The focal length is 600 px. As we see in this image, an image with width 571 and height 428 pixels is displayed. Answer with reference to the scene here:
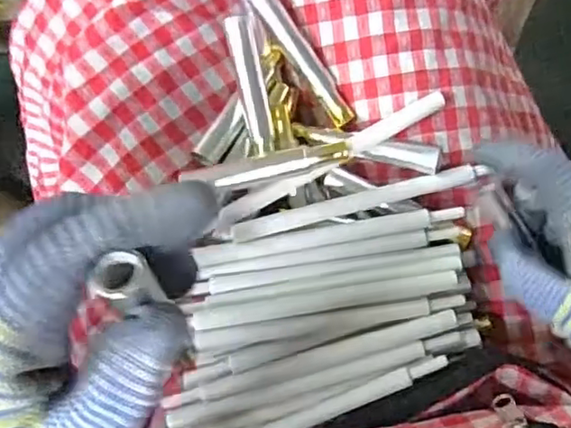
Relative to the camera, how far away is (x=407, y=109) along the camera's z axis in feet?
1.07

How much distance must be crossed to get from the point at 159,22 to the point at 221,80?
0.04 meters

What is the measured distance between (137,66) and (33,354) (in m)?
0.19

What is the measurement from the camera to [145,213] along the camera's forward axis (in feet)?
0.59

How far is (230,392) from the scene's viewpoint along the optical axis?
1.036 feet

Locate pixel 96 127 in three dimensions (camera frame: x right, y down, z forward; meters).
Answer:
(-0.100, -0.047, 0.331)

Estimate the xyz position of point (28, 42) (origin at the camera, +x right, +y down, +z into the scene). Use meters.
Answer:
(-0.150, -0.101, 0.362)

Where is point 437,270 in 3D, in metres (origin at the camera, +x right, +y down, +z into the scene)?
(0.080, 0.029, 0.315)

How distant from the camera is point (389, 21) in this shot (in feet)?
1.07

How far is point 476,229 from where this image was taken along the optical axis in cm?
33.5

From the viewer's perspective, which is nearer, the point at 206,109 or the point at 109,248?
the point at 109,248

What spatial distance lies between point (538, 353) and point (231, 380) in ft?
0.55

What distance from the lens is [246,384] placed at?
0.32 meters

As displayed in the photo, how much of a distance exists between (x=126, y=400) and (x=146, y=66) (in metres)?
0.20

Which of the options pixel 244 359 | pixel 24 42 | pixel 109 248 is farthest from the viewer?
pixel 24 42

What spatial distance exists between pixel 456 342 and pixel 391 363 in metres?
0.04

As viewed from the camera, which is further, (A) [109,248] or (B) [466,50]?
(B) [466,50]

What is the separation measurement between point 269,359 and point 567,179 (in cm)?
17.1

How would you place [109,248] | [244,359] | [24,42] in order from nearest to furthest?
[109,248], [244,359], [24,42]

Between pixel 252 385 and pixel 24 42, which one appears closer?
pixel 252 385

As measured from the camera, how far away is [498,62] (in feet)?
1.20

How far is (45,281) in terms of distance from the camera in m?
0.17

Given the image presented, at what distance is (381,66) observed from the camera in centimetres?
32.9
